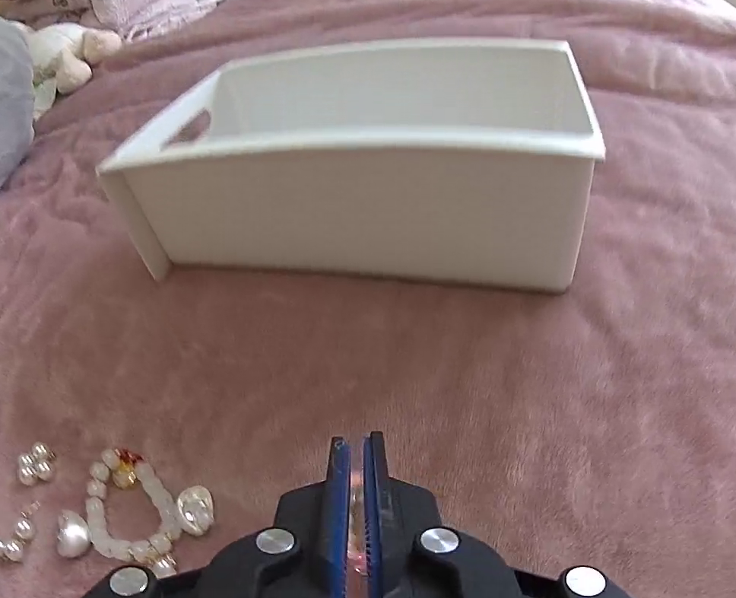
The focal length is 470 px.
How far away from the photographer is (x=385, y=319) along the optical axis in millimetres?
255

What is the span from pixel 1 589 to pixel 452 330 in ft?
0.930

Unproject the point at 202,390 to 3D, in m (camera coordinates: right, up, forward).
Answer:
(-0.090, -0.049, 0.241)

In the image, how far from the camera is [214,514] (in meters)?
0.191

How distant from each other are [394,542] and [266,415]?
0.161 meters

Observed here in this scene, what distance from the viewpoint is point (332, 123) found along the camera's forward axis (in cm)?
38.2

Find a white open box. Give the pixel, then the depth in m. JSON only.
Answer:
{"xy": [359, 202], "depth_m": 0.240}

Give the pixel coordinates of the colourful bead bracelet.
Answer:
(355, 539)

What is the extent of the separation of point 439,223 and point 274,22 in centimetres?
66.9

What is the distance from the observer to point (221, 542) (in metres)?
0.180

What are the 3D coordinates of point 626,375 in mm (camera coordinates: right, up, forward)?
(129, -36, 206)

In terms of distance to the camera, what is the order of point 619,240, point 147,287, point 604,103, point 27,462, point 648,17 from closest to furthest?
point 27,462 → point 619,240 → point 147,287 → point 604,103 → point 648,17

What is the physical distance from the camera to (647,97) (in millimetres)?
414

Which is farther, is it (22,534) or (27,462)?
(27,462)

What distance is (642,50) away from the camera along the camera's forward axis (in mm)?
459

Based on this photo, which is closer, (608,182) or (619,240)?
(619,240)

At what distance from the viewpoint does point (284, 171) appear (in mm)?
233

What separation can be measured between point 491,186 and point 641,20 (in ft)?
1.899

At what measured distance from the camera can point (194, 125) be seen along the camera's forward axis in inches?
14.21

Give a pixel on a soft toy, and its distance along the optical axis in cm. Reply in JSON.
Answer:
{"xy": [66, 51], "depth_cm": 78.6}
